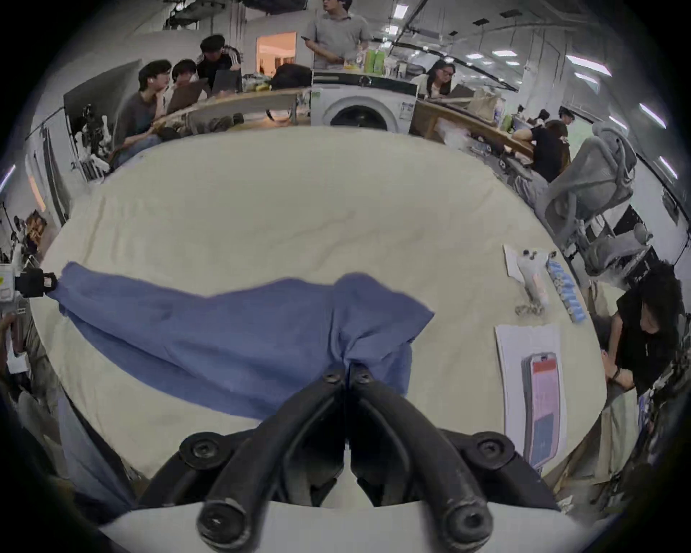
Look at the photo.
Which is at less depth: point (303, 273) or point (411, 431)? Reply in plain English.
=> Going with point (411, 431).
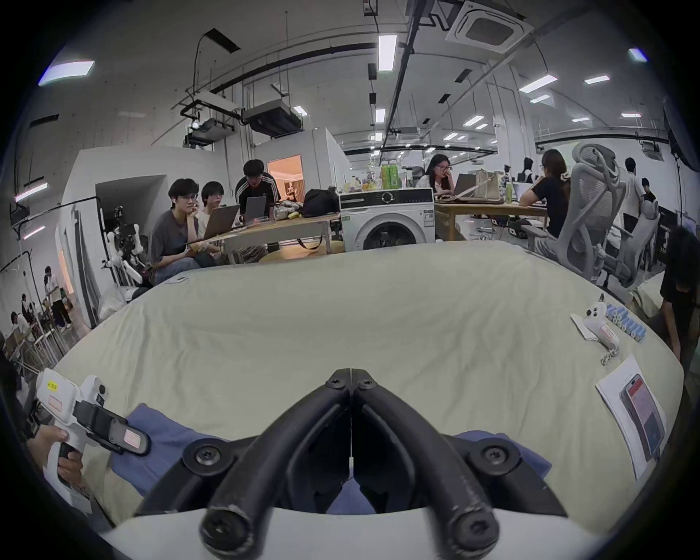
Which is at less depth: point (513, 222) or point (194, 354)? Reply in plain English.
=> Going with point (194, 354).
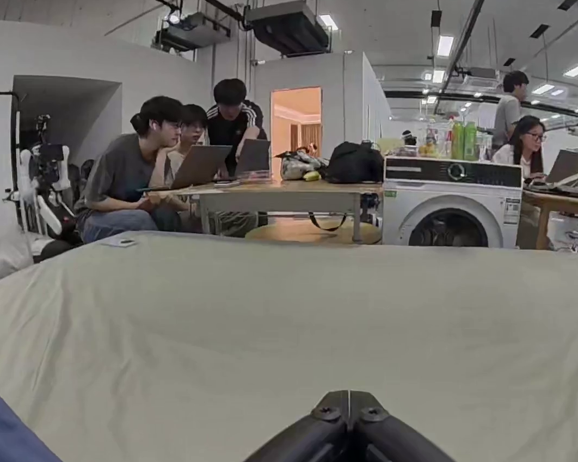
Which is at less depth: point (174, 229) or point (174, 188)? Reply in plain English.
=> Going with point (174, 188).
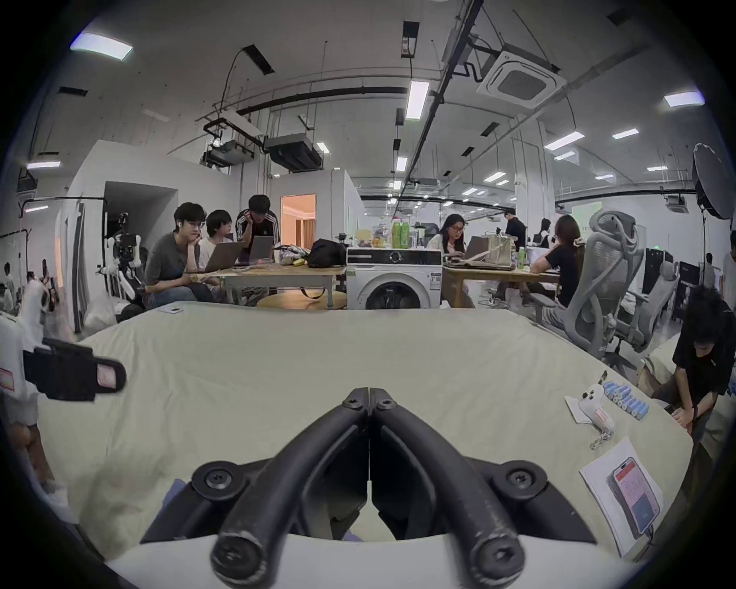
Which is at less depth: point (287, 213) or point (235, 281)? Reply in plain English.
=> Going with point (235, 281).
